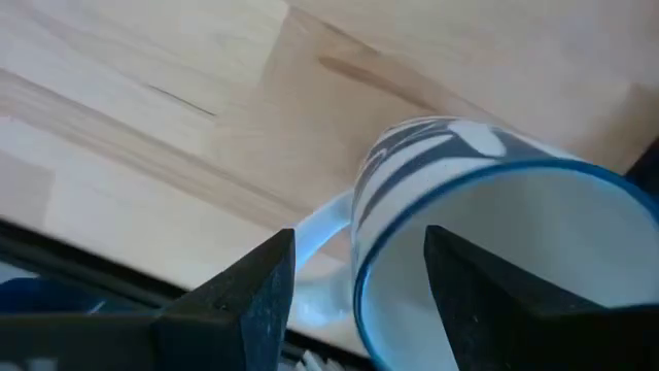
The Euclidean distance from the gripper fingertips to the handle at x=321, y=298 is 5.3 in.
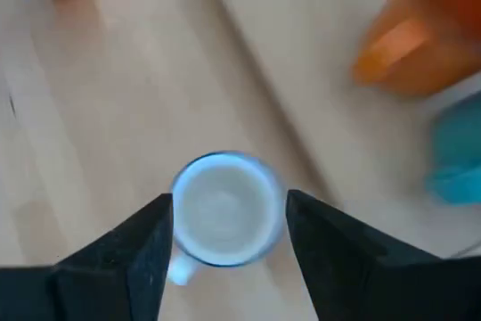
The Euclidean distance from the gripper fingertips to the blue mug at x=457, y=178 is 8.1 in.
